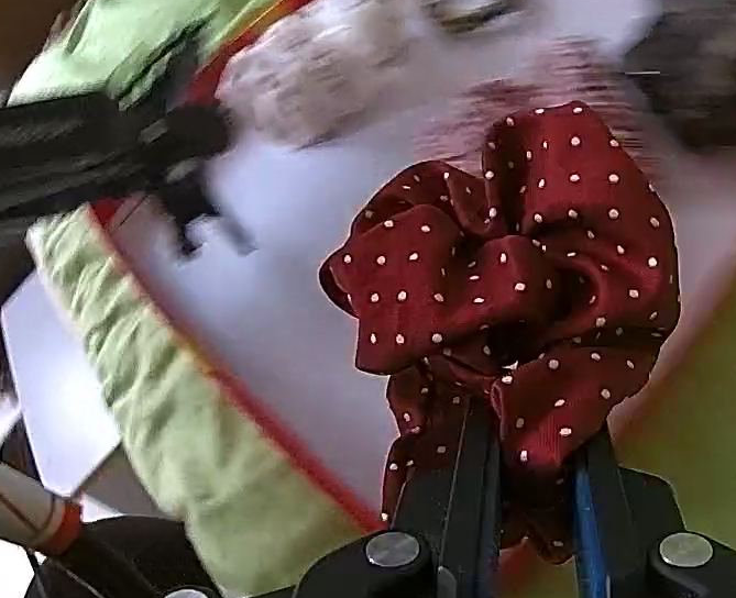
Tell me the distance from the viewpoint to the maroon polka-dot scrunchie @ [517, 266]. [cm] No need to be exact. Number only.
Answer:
11
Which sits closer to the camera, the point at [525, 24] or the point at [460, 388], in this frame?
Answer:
point at [460, 388]
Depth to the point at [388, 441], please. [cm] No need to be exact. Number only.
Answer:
22
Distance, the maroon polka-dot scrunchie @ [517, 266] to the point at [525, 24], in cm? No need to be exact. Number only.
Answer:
22
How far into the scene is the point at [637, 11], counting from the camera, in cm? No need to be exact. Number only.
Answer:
27
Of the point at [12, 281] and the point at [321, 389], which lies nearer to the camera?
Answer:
point at [321, 389]
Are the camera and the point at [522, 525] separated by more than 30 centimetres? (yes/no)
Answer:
no
